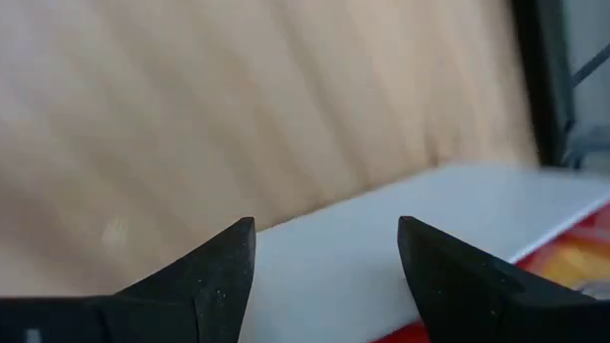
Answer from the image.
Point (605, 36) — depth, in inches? 8.5 in.
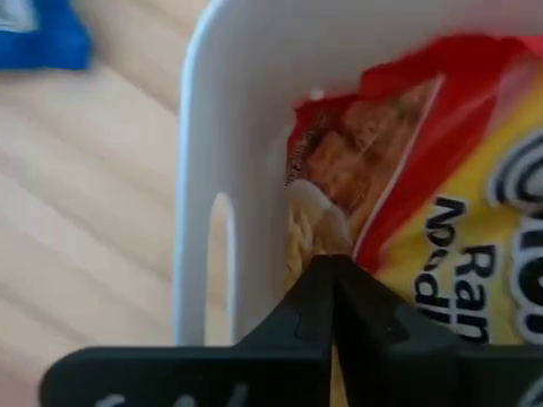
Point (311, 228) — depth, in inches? 4.8 in.
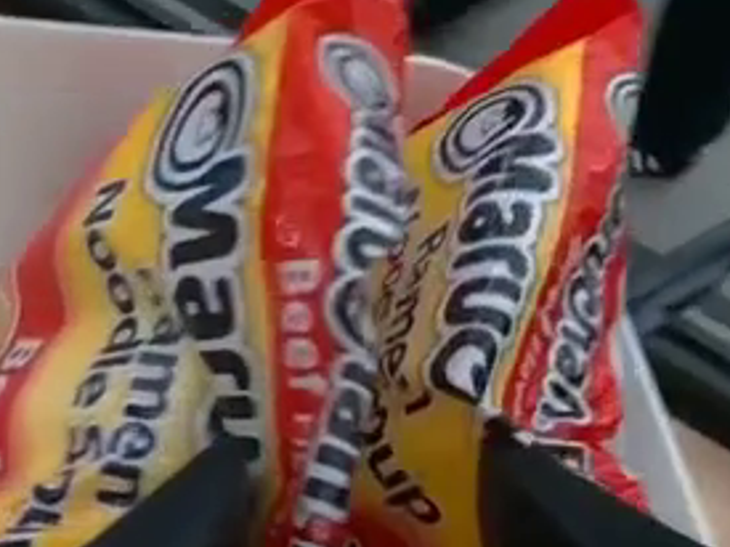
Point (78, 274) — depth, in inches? 4.7 in.
